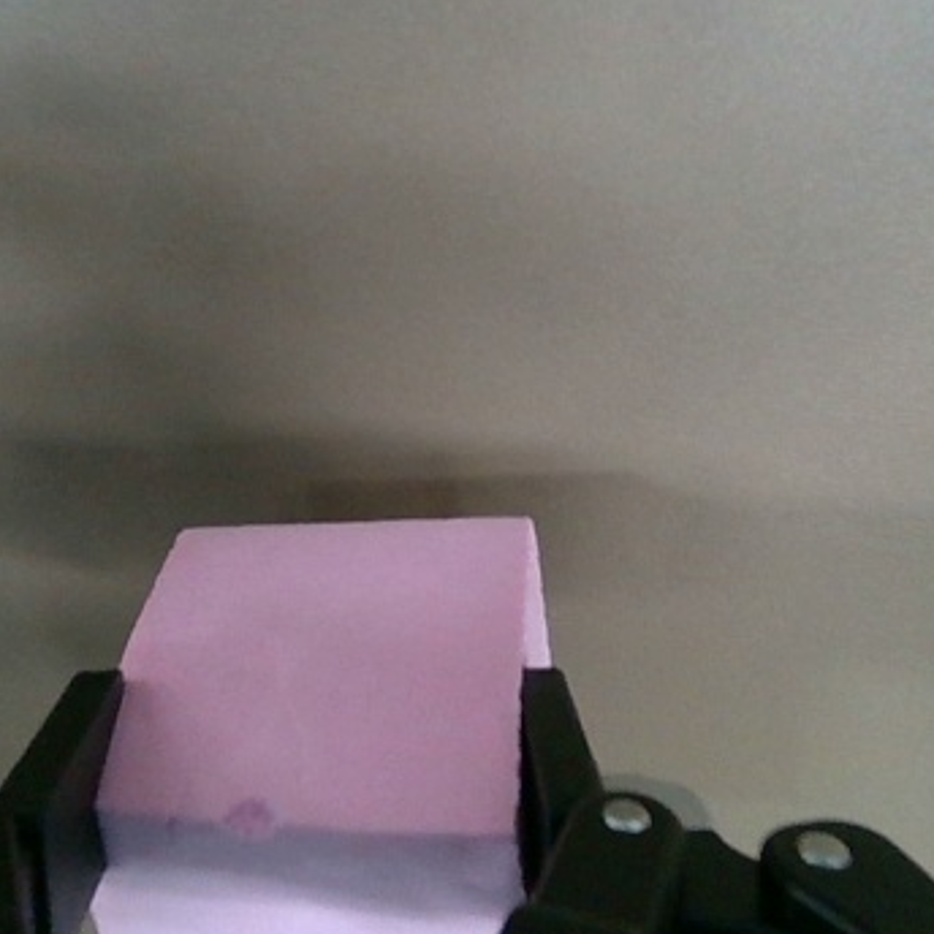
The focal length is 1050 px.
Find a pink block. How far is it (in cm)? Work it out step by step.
Position in the image: (319, 674)
Edges: (127, 681), (521, 677)
Apparent size = √((521 − 127)² + (681 − 677)²) = 394 px
True size ≈ 5.6 cm
Distance from the camera = focal length × true size ÷ apparent size = 1050 × 5.6 ÷ 394 = 14.9 cm
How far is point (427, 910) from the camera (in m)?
0.13
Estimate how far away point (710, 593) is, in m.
0.20
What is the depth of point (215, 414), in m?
0.20
